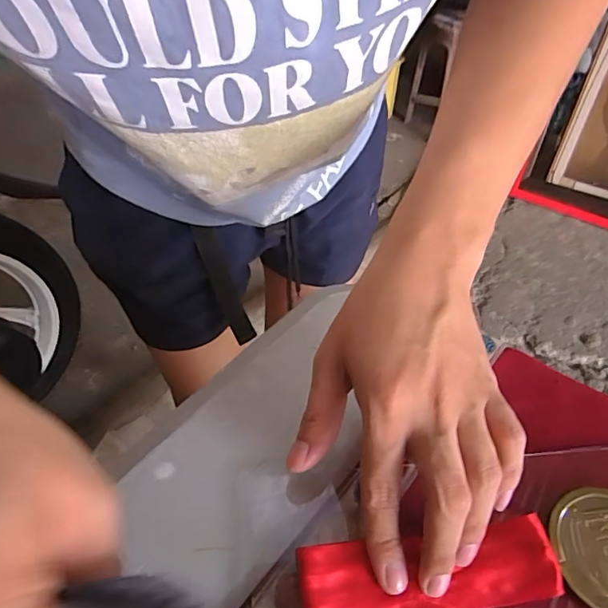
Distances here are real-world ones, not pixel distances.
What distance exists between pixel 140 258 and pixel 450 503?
1.294 feet

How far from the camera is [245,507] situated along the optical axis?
0.785ft

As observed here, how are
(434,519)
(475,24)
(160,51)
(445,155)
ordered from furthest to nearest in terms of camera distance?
(475,24), (445,155), (160,51), (434,519)

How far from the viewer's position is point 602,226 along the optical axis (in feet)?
6.016

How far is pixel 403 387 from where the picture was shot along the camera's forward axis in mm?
206

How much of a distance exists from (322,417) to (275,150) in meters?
0.182

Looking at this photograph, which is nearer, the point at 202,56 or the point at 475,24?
the point at 202,56

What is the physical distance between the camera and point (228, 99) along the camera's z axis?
0.270 meters

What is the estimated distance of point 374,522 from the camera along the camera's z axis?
0.667 ft

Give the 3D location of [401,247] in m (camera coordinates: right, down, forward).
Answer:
(0.052, -0.026, 0.247)

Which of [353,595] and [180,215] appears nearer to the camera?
[353,595]

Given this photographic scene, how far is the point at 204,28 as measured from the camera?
227mm

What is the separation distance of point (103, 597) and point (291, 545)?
0.117m

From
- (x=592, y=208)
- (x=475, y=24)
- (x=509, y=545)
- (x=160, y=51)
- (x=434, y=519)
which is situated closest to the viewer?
(x=434, y=519)

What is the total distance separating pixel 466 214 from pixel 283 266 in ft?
1.084

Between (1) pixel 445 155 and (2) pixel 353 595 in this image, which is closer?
(2) pixel 353 595

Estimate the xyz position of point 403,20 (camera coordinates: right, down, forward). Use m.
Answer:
(0.053, -0.139, 0.266)

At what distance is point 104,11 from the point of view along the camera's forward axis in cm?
21.8

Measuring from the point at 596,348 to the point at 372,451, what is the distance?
54.22 inches

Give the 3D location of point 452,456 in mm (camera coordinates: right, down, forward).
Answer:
(67, 69, 194)

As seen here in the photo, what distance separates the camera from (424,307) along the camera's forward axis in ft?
0.760

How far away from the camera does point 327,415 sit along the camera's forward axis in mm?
237

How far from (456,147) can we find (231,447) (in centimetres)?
20.6
